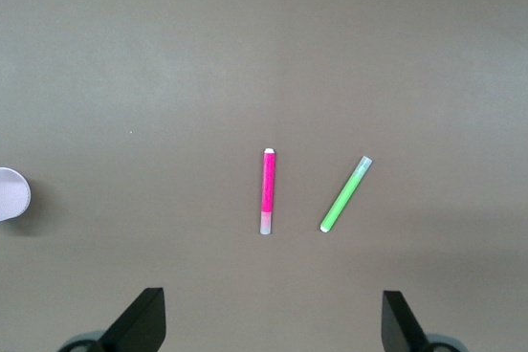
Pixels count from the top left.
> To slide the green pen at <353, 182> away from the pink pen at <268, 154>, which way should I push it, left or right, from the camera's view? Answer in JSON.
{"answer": "right"}
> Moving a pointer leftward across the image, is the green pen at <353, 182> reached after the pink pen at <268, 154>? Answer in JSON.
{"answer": "no"}
